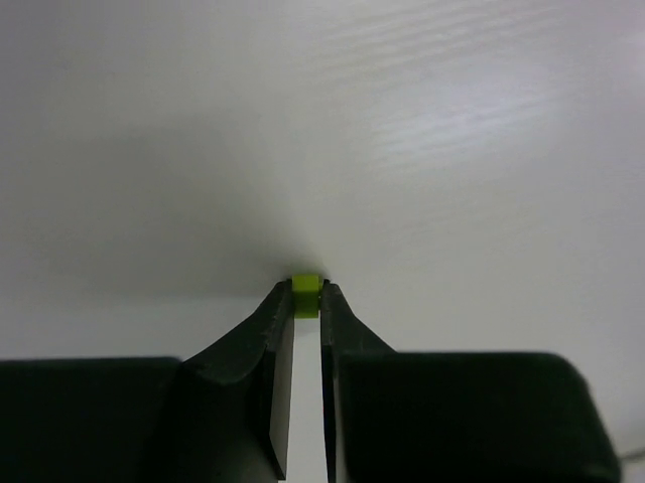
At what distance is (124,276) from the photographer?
0.134 m

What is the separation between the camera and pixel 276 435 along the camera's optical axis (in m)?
0.108

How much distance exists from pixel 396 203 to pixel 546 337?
12.7cm

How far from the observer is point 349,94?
110 mm

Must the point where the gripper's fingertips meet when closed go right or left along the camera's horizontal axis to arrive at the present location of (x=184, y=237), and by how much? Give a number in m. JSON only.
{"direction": "left", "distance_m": 0.039}

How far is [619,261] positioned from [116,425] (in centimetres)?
20.4

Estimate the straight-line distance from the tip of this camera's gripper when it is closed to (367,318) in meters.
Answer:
0.034

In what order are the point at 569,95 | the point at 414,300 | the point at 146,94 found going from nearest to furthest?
the point at 146,94 → the point at 569,95 → the point at 414,300

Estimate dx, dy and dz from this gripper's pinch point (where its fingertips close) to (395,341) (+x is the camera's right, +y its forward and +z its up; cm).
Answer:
(3.8, 3.1, -2.7)

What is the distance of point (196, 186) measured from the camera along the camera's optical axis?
0.118 m

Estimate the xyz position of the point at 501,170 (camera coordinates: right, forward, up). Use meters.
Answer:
(0.059, 0.134, 0.024)

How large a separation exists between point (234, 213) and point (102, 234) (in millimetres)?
42

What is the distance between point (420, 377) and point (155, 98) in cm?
9.9

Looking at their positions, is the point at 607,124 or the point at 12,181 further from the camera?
the point at 607,124

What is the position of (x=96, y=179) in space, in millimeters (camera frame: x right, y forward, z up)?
(-66, 112, 18)

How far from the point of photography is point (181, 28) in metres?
0.093

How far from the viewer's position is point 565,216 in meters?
0.152

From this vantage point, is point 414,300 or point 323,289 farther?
point 414,300

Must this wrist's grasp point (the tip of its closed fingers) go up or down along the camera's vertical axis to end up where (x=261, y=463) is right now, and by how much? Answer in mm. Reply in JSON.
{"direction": "down", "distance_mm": 29}

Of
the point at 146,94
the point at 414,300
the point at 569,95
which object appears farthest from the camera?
the point at 414,300

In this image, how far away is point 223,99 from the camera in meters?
0.105

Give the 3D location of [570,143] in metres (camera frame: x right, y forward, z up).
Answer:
(0.082, 0.132, 0.033)

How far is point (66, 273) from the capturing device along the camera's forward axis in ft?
0.423

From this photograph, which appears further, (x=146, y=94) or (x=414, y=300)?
(x=414, y=300)

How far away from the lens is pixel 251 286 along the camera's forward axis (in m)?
0.146
